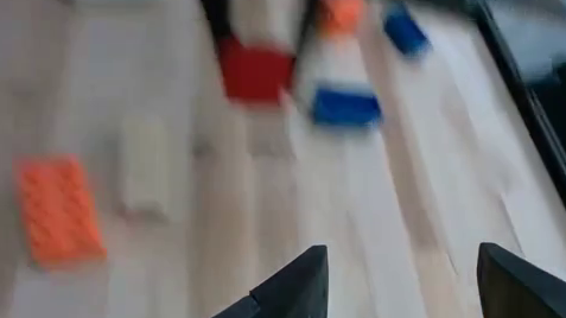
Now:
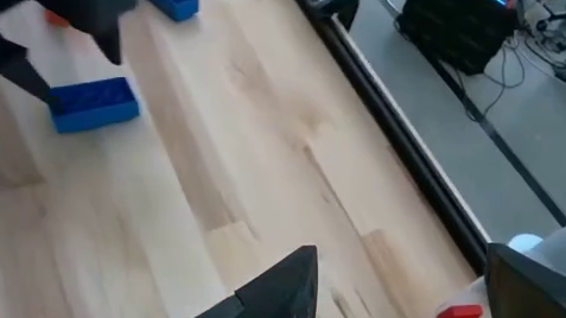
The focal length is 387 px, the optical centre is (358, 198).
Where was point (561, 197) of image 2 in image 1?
out of view
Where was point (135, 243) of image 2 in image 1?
[359, 242]
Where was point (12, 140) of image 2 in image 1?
[279, 118]
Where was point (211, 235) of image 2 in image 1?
[420, 255]
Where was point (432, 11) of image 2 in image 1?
[550, 105]
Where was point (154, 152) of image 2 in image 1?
[381, 164]
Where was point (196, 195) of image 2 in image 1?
[410, 214]
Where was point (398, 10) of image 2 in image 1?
hidden
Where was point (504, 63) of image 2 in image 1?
out of view
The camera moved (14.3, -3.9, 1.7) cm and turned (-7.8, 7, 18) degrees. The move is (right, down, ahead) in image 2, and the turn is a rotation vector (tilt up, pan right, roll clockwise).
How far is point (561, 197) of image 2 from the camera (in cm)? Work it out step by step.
Match in image 1: out of view, so can't triangulate
Depth by eye ≈ 195.6 cm
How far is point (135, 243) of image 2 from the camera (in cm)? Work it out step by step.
Match in image 1: (359, 242)
Lens distortion: small
Without the rotation = (359, 242) rotated by (7.8, -7, -18) degrees = (318, 195)
Parallax in x = 318 − 135 = 183 px
Pixels from centre = 318 − 358 = -40 px
Depth = (focal length × move right − pixels from centre × move ahead) / parallax = (387 × 14.3 − (-40) × 1.7) / 183 = (5534.1 − (-68)) / 183 = 5602.1 / 183 = 30.6 cm
